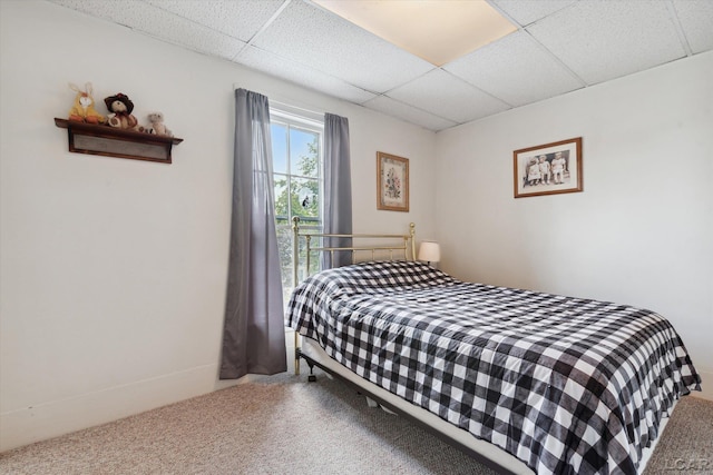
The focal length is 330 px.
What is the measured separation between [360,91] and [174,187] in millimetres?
1742

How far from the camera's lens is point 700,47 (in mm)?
2264

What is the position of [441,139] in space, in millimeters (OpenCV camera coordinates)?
(1022, -1176, 4004)

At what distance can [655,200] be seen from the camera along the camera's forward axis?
2539 mm

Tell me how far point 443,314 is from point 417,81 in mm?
1951

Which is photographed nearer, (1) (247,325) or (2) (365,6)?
(2) (365,6)

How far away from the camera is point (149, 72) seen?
7.13 feet

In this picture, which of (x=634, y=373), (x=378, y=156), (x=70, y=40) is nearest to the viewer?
(x=634, y=373)

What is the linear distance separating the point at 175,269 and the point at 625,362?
8.11 feet

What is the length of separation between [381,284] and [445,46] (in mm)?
1834

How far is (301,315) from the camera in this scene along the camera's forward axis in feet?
8.14

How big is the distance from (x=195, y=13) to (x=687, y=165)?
346 cm

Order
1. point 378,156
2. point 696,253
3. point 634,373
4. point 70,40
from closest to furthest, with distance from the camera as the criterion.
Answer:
point 634,373
point 70,40
point 696,253
point 378,156

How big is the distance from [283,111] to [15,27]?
62.7 inches

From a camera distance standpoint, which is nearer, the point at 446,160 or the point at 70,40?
the point at 70,40

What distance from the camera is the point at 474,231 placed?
368cm

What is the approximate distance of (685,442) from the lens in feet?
5.91

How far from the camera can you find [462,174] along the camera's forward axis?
149 inches

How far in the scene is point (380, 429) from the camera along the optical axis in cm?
193

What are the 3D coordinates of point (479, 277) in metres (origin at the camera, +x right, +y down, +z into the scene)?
(1.34, 0.44, 3.63)

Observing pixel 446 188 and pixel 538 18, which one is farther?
pixel 446 188

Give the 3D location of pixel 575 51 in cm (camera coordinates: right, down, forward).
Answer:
(151, -128, 230)

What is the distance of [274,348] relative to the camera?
8.32 feet
